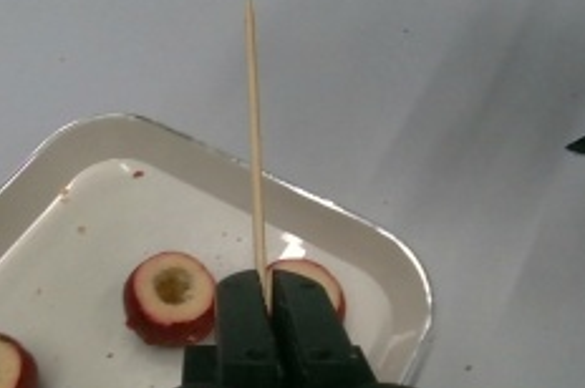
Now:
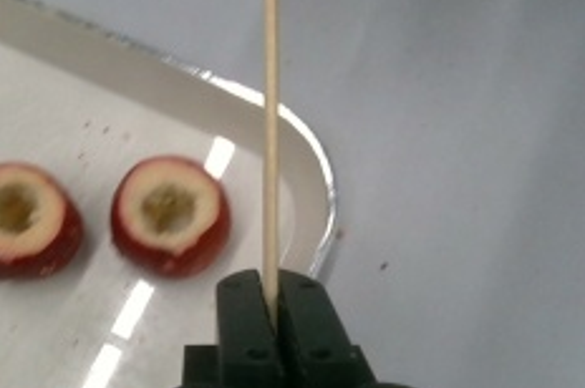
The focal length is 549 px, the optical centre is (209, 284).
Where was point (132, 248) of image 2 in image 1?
hidden
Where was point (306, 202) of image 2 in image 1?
[404, 310]
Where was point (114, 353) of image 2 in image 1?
out of view
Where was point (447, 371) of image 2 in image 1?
out of view
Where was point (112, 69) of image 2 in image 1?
[249, 195]
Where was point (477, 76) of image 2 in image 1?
[541, 225]
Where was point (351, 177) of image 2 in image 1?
[439, 294]
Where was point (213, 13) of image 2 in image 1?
[325, 163]
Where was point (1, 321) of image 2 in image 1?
[142, 380]
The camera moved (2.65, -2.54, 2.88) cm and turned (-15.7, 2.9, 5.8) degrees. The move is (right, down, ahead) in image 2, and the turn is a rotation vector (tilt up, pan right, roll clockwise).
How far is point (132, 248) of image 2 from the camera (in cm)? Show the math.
Same point in image 1: hidden, so can't triangulate
Estimated depth ~ 13.2 cm
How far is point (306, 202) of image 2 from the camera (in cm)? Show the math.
Same point in image 1: (404, 310)
Lens distortion: small
Without the rotation = (404, 310) rotated by (15.7, -2.9, -5.8) degrees = (372, 139)
Parallax in x = 372 - 306 = 66 px
Pixels from centre = 372 - 209 = 163 px
Depth = (focal length * move right - pixels from centre * move ahead) / parallax = (549 * 2.65 - 163 * 2.88) / 66 = (1454.85 - 469.44) / 66 = 985.41 / 66 = 14.9 cm
